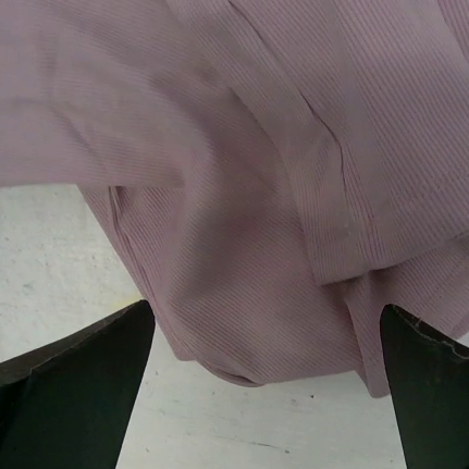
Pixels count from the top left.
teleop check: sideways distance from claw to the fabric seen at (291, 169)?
0.9 centimetres to the right

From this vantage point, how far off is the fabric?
About 17.2 centimetres

